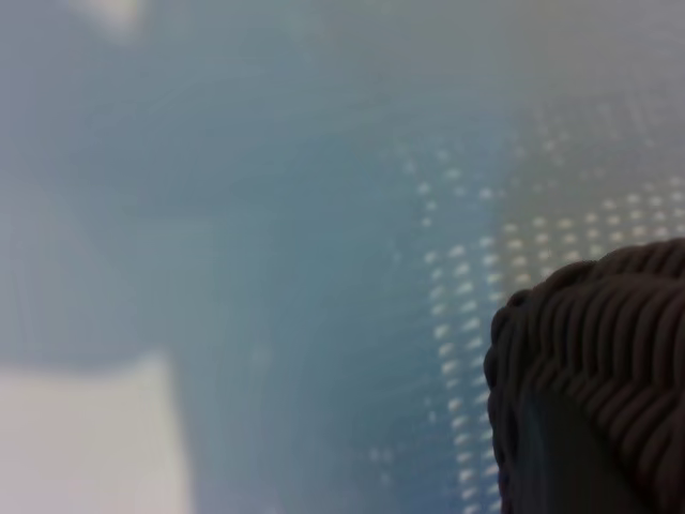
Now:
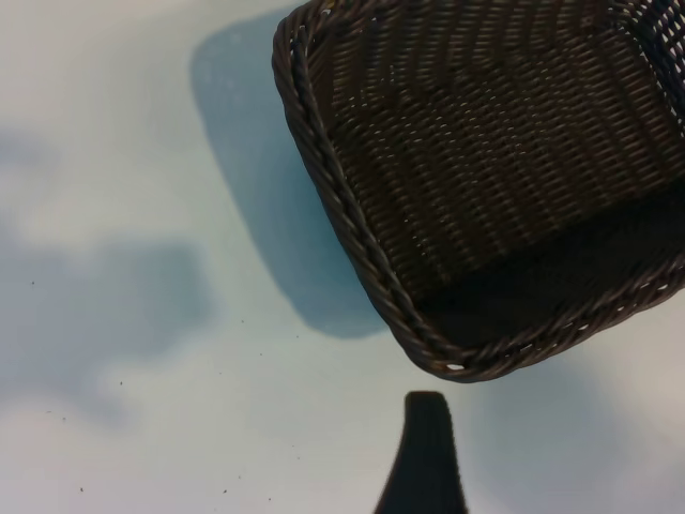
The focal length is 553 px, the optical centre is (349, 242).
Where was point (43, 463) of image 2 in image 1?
out of view
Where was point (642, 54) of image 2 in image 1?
out of view
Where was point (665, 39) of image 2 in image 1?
out of view
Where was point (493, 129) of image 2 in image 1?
out of view
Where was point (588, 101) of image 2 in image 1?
out of view
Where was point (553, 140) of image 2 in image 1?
out of view
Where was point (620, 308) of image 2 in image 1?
out of view
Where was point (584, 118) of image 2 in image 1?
out of view
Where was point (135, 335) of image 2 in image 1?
out of view
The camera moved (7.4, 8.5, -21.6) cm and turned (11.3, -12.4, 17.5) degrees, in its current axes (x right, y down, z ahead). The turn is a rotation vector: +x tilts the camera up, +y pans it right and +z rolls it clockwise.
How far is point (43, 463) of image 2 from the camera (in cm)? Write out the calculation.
In image 1: out of view, so can't triangulate
Estimated depth ~ 29.1 cm
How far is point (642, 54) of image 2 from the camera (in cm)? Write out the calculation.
In image 1: out of view, so can't triangulate
Estimated depth ~ 41.2 cm
